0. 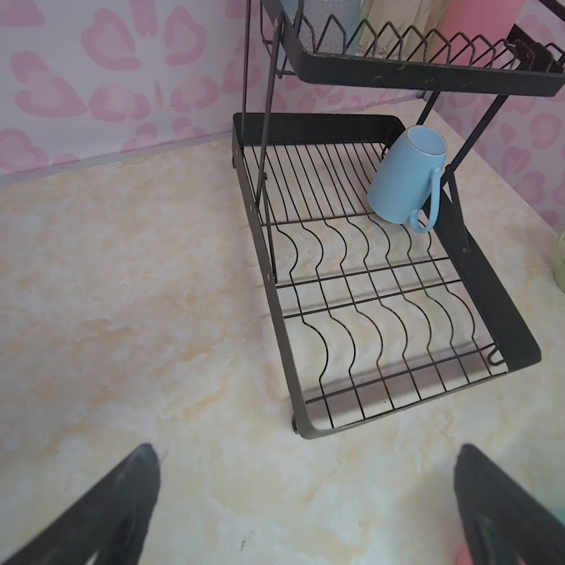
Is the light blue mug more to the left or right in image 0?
Right
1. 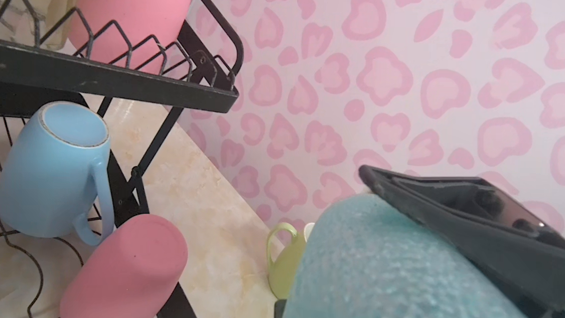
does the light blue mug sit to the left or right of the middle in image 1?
Left
